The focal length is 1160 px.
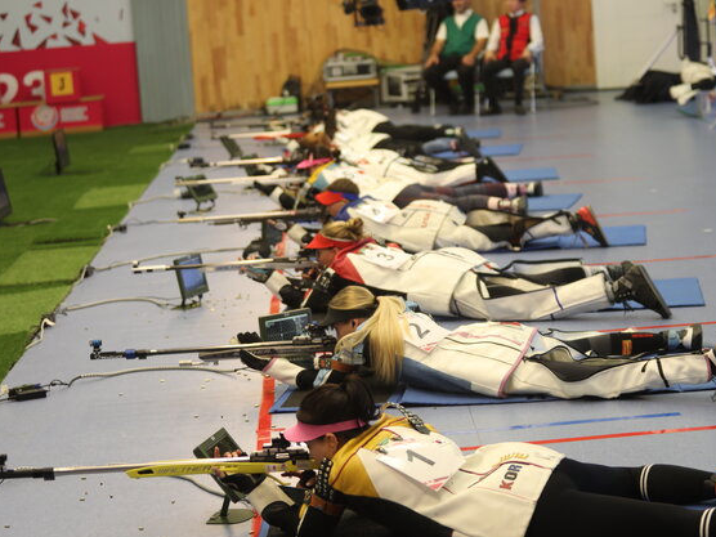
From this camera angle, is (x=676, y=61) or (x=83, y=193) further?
(x=676, y=61)

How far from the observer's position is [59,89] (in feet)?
68.3

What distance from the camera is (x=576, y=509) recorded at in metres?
3.98

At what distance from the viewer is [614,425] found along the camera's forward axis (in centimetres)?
532

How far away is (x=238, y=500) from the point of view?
473 centimetres

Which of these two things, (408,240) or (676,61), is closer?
(408,240)

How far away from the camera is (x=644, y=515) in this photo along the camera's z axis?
12.9ft

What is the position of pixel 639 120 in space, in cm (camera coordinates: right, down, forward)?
(386, -203, 1588)

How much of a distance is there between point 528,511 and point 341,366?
5.31 feet

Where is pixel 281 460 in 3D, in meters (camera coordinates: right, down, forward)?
(-0.29, 0.72, 4.35)

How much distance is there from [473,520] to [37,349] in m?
4.32

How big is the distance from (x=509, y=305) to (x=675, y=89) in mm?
9712

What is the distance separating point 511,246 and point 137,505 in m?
4.58

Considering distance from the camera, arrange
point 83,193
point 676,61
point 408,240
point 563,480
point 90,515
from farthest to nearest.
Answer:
point 676,61 > point 83,193 > point 408,240 > point 90,515 > point 563,480

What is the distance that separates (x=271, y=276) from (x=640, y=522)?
3948 millimetres

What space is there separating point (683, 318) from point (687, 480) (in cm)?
283

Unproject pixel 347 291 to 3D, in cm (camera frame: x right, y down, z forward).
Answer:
(-6, 12, 601)

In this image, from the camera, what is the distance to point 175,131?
19817 mm

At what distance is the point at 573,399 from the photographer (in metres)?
5.69

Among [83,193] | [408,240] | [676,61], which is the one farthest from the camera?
[676,61]

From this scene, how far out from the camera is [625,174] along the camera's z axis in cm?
1199

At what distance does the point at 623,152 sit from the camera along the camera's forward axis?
13.4 metres
